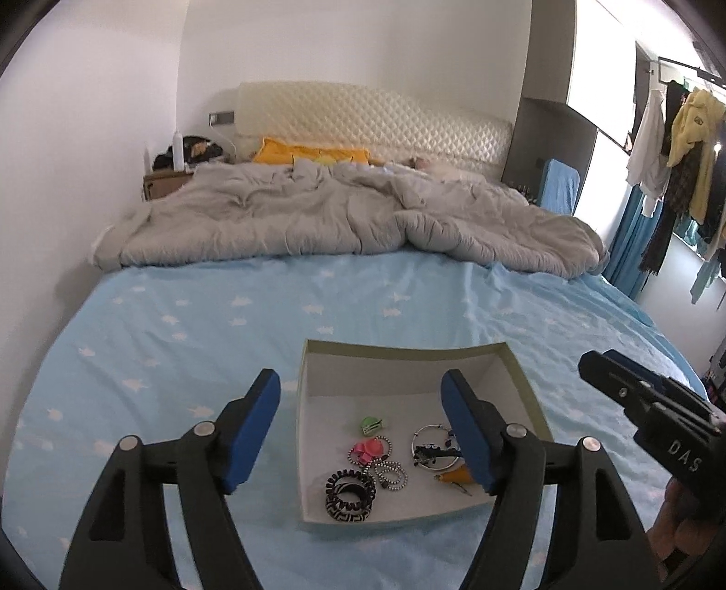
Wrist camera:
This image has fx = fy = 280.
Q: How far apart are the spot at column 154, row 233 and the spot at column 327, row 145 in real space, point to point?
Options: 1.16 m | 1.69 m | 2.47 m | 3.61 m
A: 1.16 m
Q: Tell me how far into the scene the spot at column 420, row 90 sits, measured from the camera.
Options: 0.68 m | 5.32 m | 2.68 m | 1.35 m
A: 1.35 m
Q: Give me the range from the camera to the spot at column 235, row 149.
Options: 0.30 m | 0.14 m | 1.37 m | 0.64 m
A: 1.37 m
